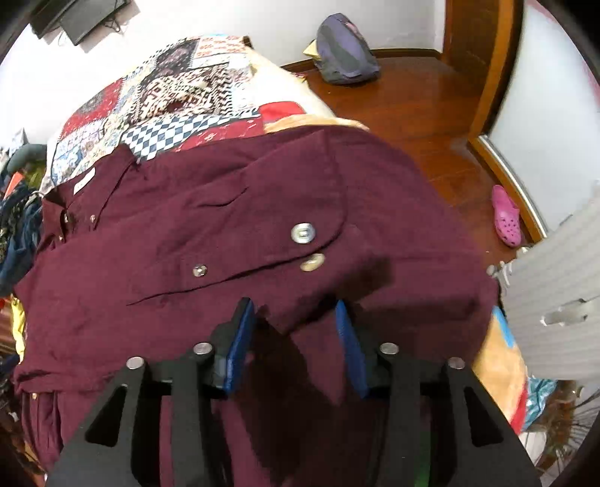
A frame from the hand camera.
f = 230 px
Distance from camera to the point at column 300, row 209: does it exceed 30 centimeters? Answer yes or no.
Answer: No
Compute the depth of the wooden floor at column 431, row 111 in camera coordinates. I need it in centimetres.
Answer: About 82.7 centimeters
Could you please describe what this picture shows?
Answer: A two-fingered gripper is held over a maroon garment with buttons spread on a bed with a patchwork cover, in a room with a reddish-brown wooden floor, a grey bag and a pink clog.
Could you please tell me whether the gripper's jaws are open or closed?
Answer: The gripper's jaws are open.
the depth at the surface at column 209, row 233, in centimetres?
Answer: About 16.6 centimeters
